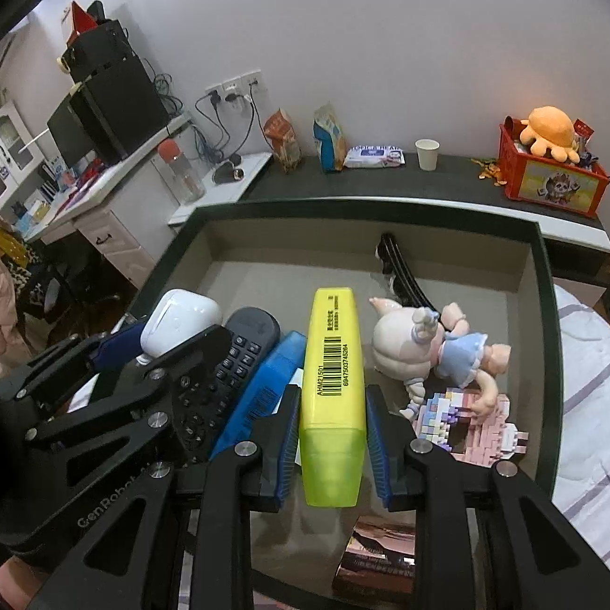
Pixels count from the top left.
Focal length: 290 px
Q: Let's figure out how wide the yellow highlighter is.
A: 2.4 centimeters.
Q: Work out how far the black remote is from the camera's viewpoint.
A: 17.5 centimeters.
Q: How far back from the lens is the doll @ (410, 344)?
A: 13.5 centimeters.
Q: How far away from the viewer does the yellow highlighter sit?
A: 10.3 centimeters.
